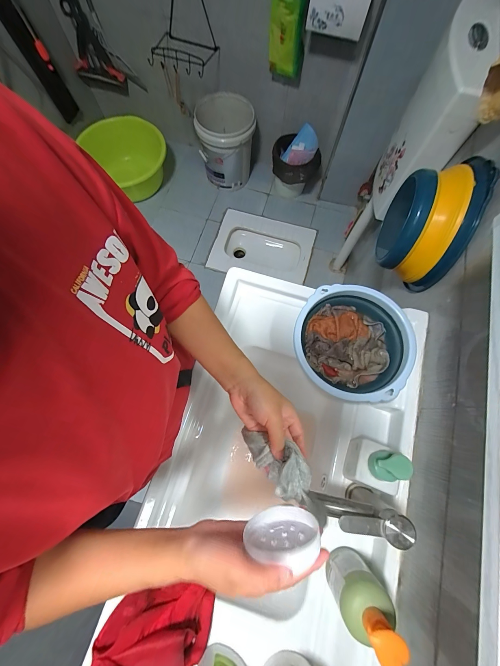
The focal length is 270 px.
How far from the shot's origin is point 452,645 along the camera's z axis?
0.338 m

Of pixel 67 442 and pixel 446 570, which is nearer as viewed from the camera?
pixel 67 442

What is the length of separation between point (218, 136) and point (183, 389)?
4.520 feet

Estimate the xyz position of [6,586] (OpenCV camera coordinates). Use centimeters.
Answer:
(-20.9, 21.8, 23.2)

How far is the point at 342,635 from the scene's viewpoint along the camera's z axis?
0.449m

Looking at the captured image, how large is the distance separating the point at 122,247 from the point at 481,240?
2.014 ft

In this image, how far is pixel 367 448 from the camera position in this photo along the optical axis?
48.7 centimetres

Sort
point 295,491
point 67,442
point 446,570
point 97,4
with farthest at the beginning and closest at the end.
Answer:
point 97,4 → point 446,570 → point 295,491 → point 67,442

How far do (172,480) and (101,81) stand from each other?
203.0 centimetres

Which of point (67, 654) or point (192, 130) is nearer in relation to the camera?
point (67, 654)

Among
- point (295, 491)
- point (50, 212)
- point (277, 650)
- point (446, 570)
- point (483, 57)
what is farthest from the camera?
point (483, 57)

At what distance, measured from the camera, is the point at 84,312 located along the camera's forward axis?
22.5 centimetres

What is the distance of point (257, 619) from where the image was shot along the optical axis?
0.477 meters

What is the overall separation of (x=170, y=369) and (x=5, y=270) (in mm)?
216

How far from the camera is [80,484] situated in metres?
0.246

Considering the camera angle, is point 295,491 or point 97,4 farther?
point 97,4

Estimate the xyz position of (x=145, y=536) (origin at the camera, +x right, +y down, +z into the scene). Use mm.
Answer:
(-114, 223, 295)

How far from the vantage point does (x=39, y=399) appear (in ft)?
0.645

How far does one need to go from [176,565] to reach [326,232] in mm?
1793

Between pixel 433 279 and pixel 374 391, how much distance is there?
0.320 m

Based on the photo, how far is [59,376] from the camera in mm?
208

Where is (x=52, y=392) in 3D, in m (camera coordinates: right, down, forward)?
(-0.151, 0.046, 0.205)

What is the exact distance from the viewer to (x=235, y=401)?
351mm
